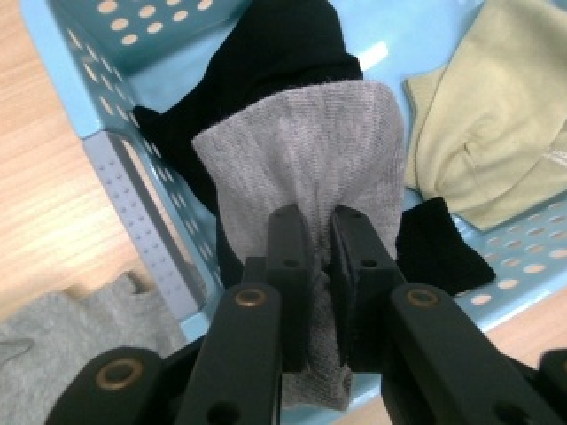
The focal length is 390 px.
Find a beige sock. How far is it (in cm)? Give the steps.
Position in the image: (535, 52)
Edge pixels: (459, 46), (555, 137)
Span in pixels = sqrt((555 - 459)^2 + (137 - 46)^2) = 132 px
True span: about 8.1 cm
Depth = focal length * true span / span in pixels = 390 * 8.1 / 132 = 23.9 cm
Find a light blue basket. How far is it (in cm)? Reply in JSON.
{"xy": [124, 50], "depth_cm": 20.8}
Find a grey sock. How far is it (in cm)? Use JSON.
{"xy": [307, 151], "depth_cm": 10.9}
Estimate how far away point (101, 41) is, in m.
0.192
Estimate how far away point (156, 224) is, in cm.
15.0
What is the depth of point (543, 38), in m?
0.229
